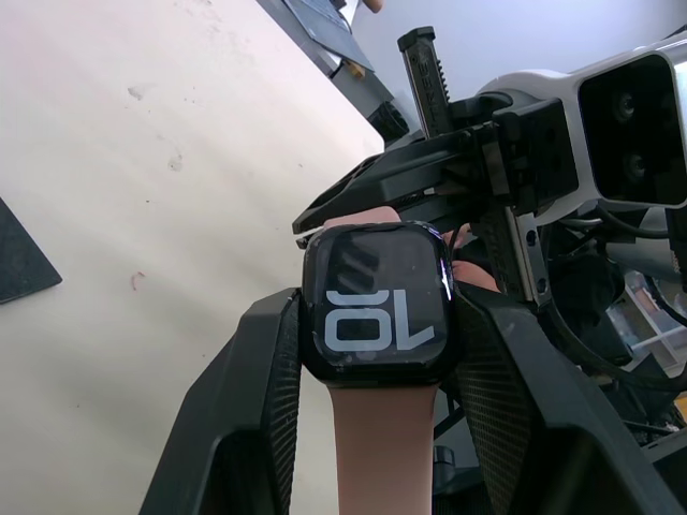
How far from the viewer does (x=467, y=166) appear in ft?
0.484

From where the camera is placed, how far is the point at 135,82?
0.953ft

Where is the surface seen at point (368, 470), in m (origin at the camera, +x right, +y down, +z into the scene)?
(0.005, 0.046, 0.092)

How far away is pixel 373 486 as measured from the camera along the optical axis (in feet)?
0.304

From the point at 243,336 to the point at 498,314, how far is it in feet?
0.148

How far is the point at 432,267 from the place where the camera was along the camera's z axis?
93 mm

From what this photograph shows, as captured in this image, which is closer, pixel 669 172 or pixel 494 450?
pixel 494 450

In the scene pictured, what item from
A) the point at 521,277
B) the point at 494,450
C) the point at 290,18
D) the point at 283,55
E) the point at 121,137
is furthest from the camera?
the point at 290,18

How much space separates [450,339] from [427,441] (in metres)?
0.024

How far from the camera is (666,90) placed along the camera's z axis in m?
0.117

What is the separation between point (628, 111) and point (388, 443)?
12.2 centimetres

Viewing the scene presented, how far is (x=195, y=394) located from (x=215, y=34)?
450mm

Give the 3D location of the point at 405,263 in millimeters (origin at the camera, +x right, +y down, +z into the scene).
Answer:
(13, 1, 94)

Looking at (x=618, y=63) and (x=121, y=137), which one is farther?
(x=121, y=137)

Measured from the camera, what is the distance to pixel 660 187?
12.6 cm

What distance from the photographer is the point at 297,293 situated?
0.096m

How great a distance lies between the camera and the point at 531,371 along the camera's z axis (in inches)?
2.44

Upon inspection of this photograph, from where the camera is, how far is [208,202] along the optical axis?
0.278m

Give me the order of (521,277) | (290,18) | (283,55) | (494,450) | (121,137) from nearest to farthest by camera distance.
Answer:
(494,450) < (521,277) < (121,137) < (283,55) < (290,18)

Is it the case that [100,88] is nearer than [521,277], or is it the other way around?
[521,277]

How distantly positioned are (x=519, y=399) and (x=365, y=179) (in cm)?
8.3

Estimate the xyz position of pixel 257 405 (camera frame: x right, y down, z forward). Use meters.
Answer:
(-0.012, 0.021, 0.060)
